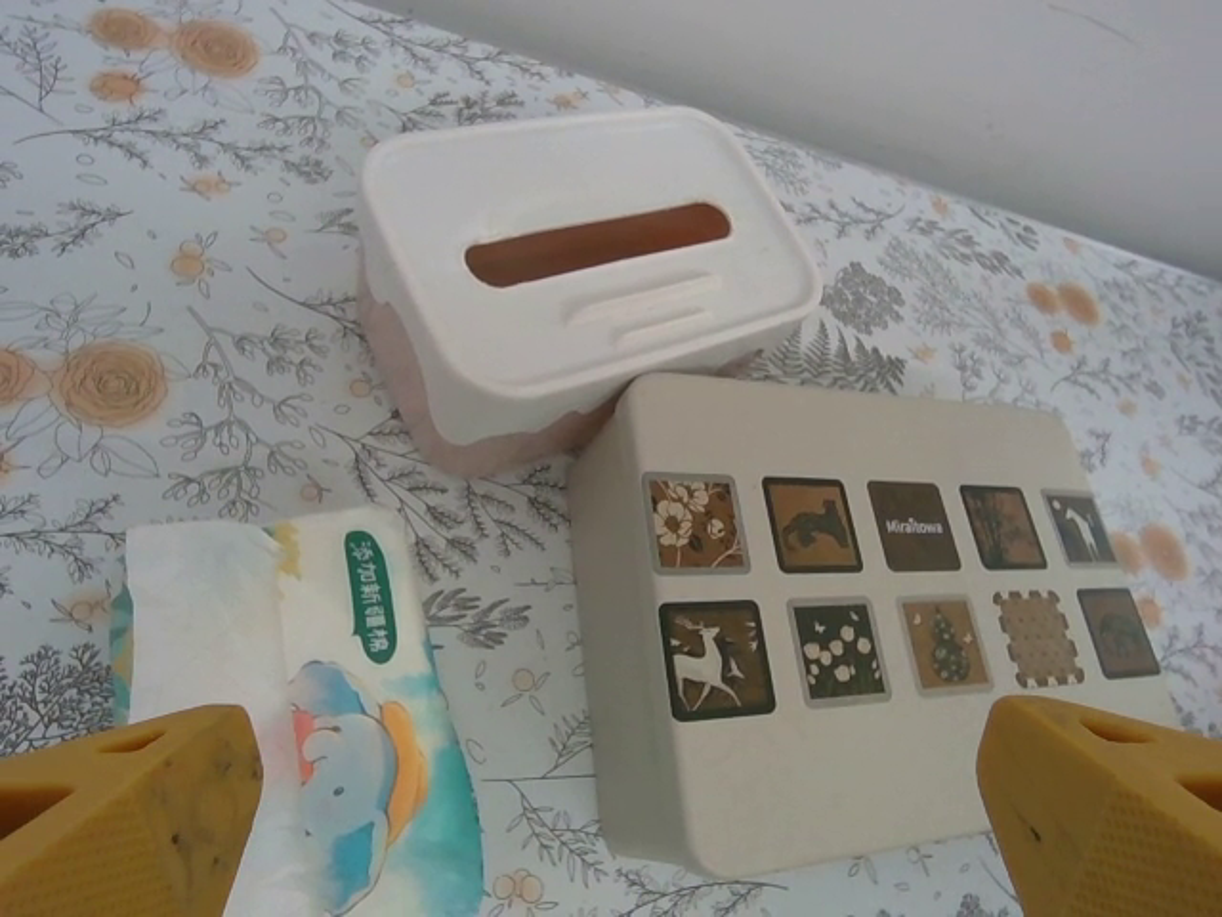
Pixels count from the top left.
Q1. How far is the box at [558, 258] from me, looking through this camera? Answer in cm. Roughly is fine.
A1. ~30 centimeters.

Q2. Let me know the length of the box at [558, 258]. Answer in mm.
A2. ~200 millimeters.

